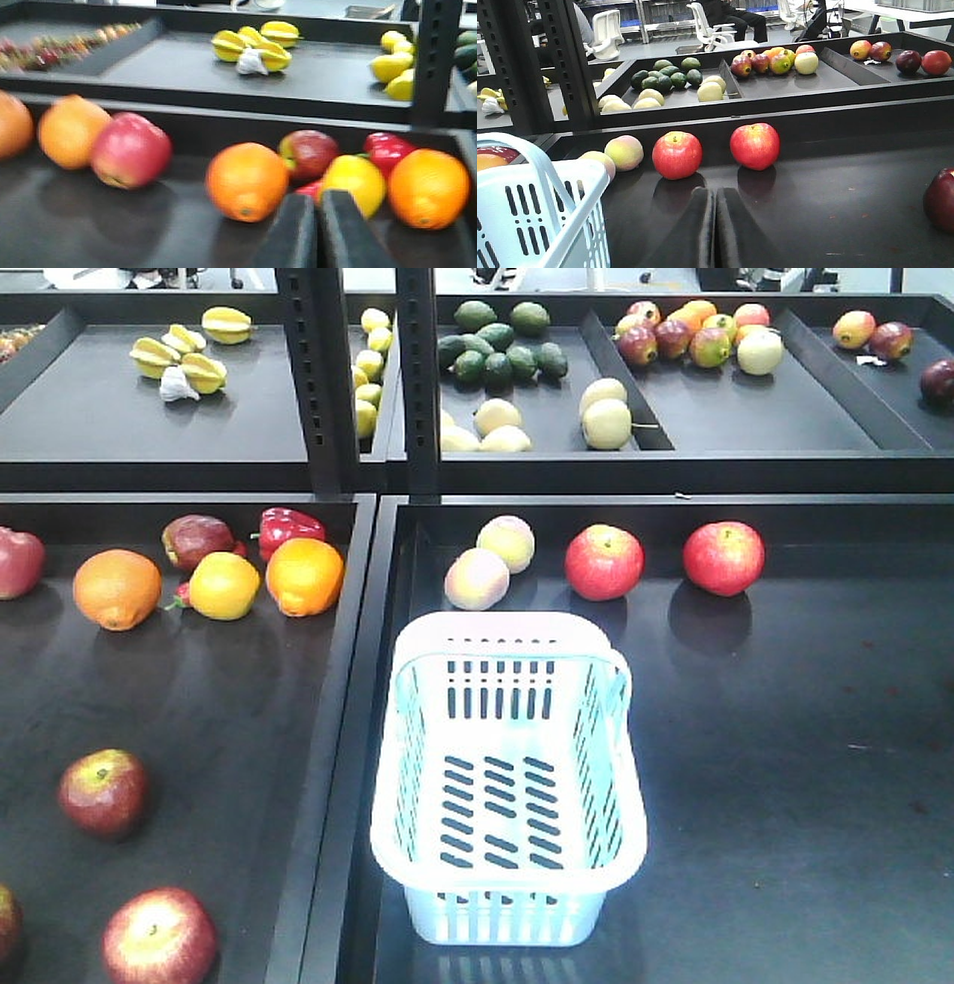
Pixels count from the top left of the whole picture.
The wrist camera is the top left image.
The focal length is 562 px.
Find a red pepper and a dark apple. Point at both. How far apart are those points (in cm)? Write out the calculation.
Red pepper: pixel (389, 151), depth ≈ 74.9 cm
Dark apple: pixel (308, 153), depth ≈ 73.3 cm
Gap in the image plane ≈ 10.7 cm
Depth gap = 74.9 − 73.3 = 1.6 cm
Distance = √(gap in the image plane² + depth gap²) = √(10.7² + 1.6²) = 10.8 cm
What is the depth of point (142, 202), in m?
0.696
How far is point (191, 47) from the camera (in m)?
1.447
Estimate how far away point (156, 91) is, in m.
0.918
